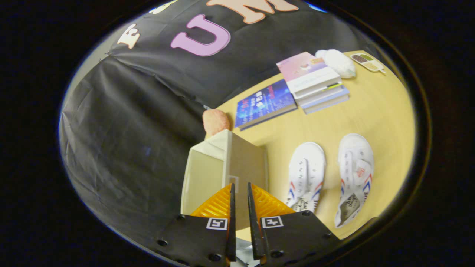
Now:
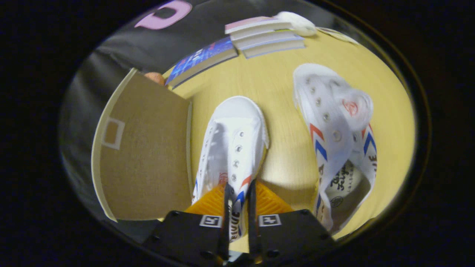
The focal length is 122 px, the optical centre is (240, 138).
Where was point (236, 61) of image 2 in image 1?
[296, 114]
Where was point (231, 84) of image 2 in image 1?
[298, 140]
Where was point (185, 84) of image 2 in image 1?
[254, 129]
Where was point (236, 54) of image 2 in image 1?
[296, 107]
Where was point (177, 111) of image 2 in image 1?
[260, 159]
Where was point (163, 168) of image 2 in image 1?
hidden
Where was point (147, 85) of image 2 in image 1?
[241, 144]
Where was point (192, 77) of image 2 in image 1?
[260, 123]
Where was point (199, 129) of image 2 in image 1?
[276, 172]
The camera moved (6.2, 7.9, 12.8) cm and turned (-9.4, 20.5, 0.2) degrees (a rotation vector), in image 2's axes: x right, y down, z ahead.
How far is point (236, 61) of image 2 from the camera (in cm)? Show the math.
In image 1: (296, 114)
Lens distortion: too large to triangulate
Depth by eye ≈ 25.4 cm
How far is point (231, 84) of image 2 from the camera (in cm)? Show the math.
In image 1: (298, 140)
Lens distortion: too large to triangulate
Depth by eye ≈ 23.4 cm
